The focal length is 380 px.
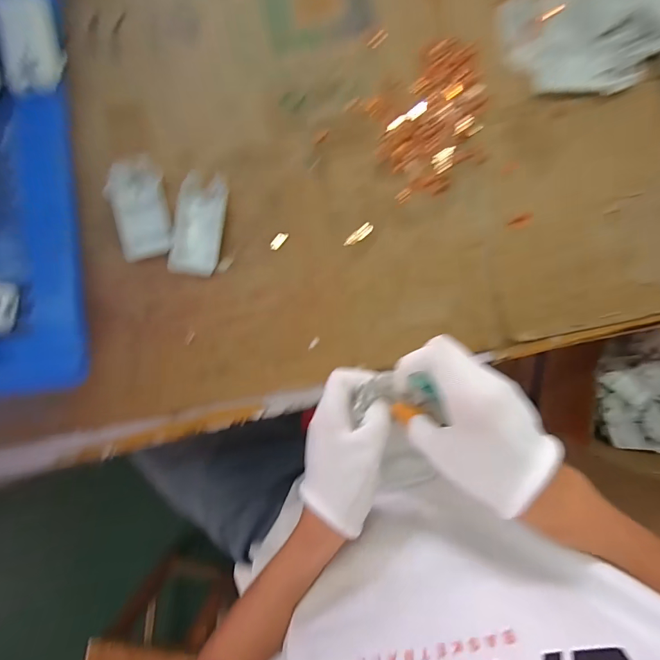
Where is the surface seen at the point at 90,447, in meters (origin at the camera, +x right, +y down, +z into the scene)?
(-0.248, 0.121, 0.393)

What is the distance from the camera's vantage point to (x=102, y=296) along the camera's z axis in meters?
0.380

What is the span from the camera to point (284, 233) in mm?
393

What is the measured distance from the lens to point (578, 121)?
0.387 meters

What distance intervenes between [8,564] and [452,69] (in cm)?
189.3

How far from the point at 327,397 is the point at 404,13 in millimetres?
396

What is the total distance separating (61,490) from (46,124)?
5.178 feet

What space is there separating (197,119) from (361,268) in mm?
230

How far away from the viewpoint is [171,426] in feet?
1.308

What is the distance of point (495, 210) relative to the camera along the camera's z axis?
0.389 metres

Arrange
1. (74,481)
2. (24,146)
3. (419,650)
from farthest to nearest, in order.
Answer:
(74,481), (24,146), (419,650)

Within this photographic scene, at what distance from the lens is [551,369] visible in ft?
2.123

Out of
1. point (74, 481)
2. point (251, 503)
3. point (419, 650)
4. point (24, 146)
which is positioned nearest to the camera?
point (419, 650)

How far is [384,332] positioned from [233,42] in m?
0.342

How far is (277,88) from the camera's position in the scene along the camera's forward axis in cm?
39.5

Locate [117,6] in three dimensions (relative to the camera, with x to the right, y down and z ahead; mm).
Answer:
(-226, -342, 402)

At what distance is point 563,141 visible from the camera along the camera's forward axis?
0.388 m

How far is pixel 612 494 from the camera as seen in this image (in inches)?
32.29

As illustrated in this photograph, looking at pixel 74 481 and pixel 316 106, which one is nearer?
pixel 316 106

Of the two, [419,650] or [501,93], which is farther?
[501,93]

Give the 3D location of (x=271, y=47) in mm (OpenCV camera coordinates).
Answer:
(-61, -294, 396)

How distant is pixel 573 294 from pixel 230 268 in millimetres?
350

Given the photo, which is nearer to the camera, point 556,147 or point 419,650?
point 419,650
